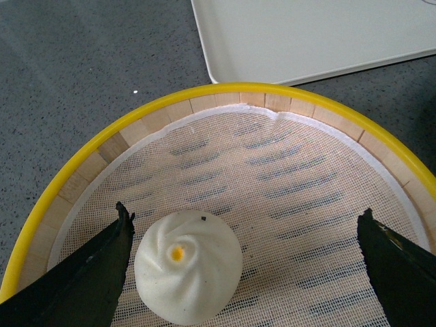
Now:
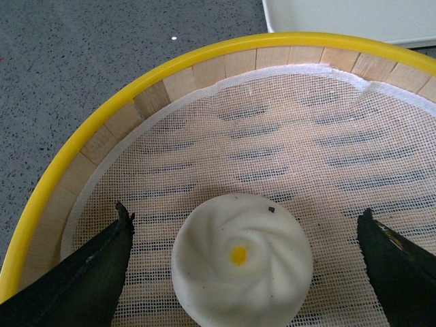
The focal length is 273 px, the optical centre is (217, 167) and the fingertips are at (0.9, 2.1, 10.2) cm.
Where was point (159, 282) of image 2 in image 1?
[129, 291]
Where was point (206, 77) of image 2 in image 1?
[154, 124]
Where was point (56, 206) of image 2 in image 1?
[41, 240]
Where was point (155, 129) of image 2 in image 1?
[120, 170]
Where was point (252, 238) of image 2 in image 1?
[187, 240]
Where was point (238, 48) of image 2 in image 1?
[174, 100]
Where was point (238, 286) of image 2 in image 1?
[179, 277]
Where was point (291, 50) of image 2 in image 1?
[216, 97]
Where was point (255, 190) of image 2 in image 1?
[201, 207]
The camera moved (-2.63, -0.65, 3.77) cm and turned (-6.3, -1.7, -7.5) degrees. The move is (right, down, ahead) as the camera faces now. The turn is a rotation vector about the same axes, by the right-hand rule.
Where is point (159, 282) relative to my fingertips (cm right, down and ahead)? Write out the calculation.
In image 1: (129, 291)
Lens distortion: small
Without the rotation = (129, 291) rotated by (6.3, 1.7, 7.5) degrees = (128, 244)
Parallax in y = 244 - 282 = -38 px
Pixels from centre = 244 - 167 = 77 px
Depth = (focal length * move down - pixels from centre * move ahead) / parallax = (273 * (-0.65) - 77 * 3.77) / (-38) = (-177.45 - 290.29) / (-38) = -467.74 / (-38) = 12.3 cm
Right of the camera = (x - centre x) * depth / focal length = (159 - 217) * 12.3 / 273 = -2.6 cm
Down from the camera = (y - centre y) * depth / focal length = (282 - 167) * 12.3 / 273 = 5.2 cm
From the fingertips = (right, down, depth) - fingertips = (-2.6, 5.2, 12.3) - (0.9, 2.1, 10.2) = (-3.5, 3.1, 2.1) cm
Would closing now pinch that exact spot? no
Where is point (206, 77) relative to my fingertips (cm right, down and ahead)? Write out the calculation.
In image 1: (154, 124)
Lens distortion: small
Without the rotation = (154, 124) rotated by (6.3, 1.7, 7.5) degrees = (169, 85)
Parallax in x = 169 - 206 = -37 px
Pixels from centre = 169 - 217 = -48 px
Depth = (focal length * move right - pixels from centre * move ahead) / parallax = (273 * (-2.63) - (-48) * 3.77) / (-37) = (-717.99 - (-180.96)) / (-37) = -537.03 / (-37) = 14.5 cm
Right of the camera = (x - centre x) * depth / focal length = (206 - 217) * 14.5 / 273 = -0.6 cm
Down from the camera = (y - centre y) * depth / focal length = (77 - 167) * 14.5 / 273 = -4.8 cm
From the fingertips = (right, down, depth) - fingertips = (-0.6, -4.8, 14.5) - (0.9, 2.1, 10.2) = (-1.5, -6.9, 4.3) cm
Would closing now pinch that exact spot? no
